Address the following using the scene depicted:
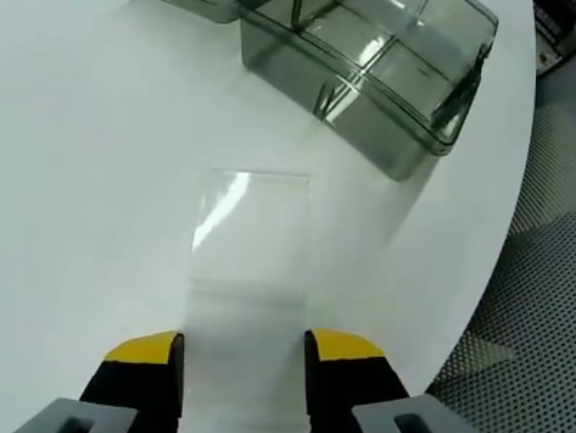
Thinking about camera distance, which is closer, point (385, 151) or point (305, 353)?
point (305, 353)

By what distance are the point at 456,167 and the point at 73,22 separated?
0.289 meters

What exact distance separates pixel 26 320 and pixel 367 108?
7.71 inches

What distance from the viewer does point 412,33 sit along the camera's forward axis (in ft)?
0.617

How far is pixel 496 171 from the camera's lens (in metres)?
0.168

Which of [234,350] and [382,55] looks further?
[382,55]

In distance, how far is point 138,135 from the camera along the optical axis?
0.455 feet

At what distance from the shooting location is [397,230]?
0.146 m

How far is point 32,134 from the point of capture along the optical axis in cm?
12.9

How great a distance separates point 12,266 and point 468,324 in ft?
0.842

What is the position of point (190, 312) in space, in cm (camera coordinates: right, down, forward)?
(-4.2, 4.3, 12.3)

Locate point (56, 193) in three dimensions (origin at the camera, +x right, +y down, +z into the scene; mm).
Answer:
(-120, -11, 125)

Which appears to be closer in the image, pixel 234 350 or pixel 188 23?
pixel 234 350

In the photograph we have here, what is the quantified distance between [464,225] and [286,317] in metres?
0.112

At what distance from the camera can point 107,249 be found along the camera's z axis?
12.3 centimetres

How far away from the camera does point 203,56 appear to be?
0.156 m

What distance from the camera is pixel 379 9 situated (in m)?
0.191
